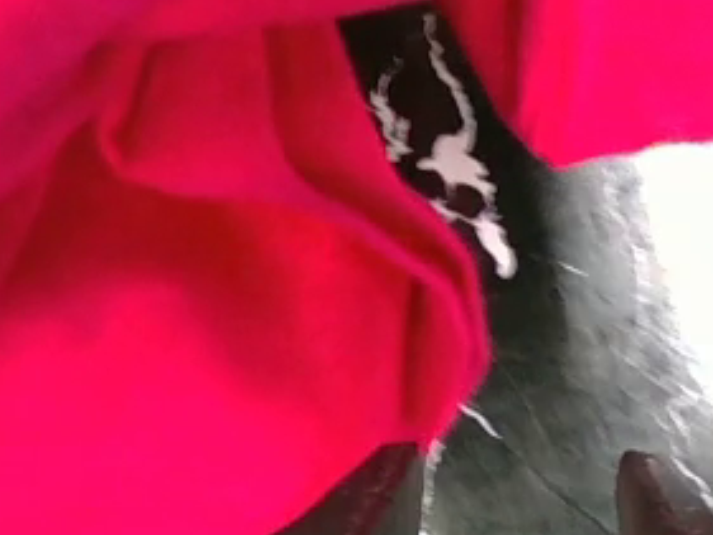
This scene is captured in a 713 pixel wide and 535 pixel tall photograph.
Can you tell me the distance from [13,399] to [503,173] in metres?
0.09

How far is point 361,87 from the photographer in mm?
171

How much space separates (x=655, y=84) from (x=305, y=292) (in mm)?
67

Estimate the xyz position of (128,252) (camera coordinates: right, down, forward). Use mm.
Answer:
(-33, -2, 155)

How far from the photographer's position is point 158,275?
158 millimetres

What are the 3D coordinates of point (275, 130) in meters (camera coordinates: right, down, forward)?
(-0.010, -0.018, 0.139)

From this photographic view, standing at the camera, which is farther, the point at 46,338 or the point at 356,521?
the point at 46,338

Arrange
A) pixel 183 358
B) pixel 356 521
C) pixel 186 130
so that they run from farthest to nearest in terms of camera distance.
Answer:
1. pixel 183 358
2. pixel 186 130
3. pixel 356 521

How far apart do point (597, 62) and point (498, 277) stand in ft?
0.14

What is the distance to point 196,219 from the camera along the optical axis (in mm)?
160

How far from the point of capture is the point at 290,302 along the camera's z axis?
167mm

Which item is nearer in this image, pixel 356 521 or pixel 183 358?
pixel 356 521

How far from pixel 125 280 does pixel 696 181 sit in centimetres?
9.5

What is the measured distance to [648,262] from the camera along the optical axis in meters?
0.17

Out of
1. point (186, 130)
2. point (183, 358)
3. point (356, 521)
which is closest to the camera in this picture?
point (356, 521)

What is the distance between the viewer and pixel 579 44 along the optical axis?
153 mm

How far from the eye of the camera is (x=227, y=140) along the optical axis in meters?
0.14

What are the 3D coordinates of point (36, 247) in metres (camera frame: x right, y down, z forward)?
(-0.044, -0.002, 0.149)

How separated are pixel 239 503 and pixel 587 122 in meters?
0.09

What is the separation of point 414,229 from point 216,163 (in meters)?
0.03

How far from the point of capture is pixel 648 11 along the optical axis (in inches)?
6.15

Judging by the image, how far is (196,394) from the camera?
16.2cm
